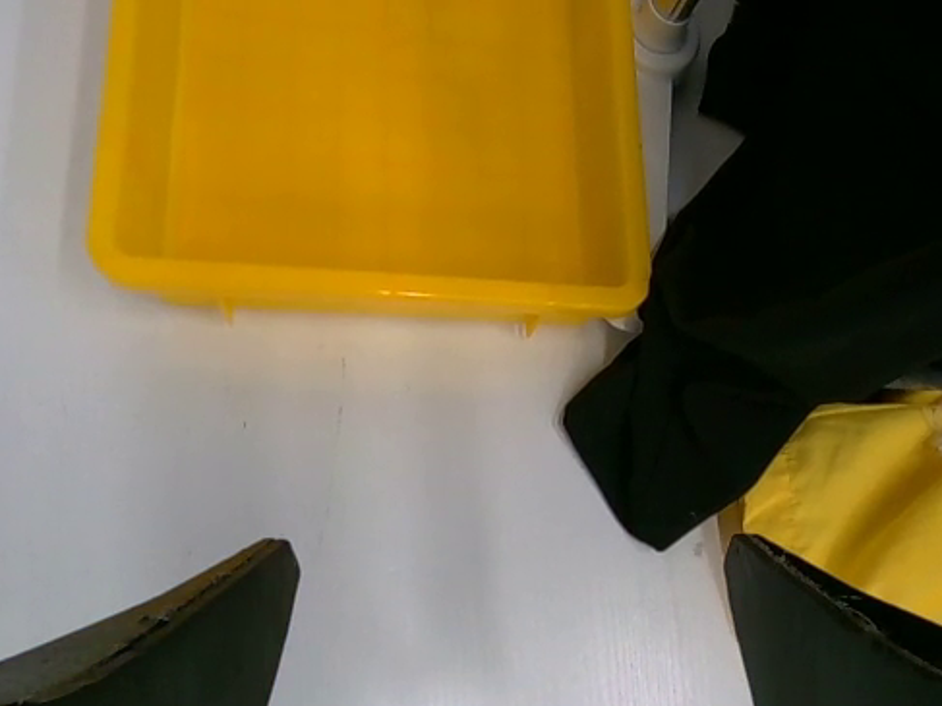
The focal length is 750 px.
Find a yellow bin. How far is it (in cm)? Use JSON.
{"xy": [362, 151], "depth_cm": 40.4}
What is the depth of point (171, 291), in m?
0.33
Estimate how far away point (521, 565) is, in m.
0.38
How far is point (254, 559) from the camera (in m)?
0.12
